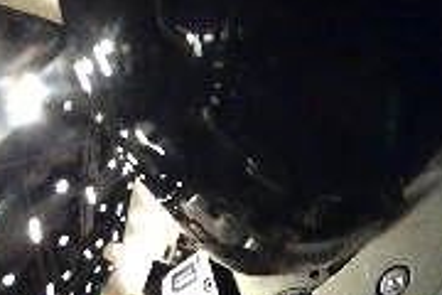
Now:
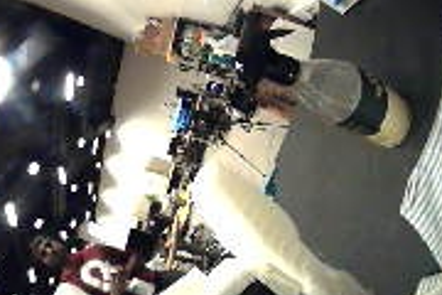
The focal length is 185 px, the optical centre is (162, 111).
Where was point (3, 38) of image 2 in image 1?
[30, 56]
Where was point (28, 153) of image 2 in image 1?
[55, 172]
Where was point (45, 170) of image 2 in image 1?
[75, 189]
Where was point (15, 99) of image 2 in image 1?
[45, 117]
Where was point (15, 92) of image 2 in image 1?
[45, 110]
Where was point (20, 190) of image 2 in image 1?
[46, 207]
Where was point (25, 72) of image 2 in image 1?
[55, 92]
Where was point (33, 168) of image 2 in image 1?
[61, 186]
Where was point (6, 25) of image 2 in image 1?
[36, 46]
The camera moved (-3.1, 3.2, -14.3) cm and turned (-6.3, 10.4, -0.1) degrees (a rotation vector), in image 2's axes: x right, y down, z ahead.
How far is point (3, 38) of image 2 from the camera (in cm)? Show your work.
In image 1: (30, 56)
Lens distortion: too large to triangulate
Depth by eye ≈ 219.3 cm
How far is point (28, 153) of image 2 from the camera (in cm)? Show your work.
In image 1: (55, 172)
Lens distortion: too large to triangulate
Depth by eye ≈ 319.0 cm
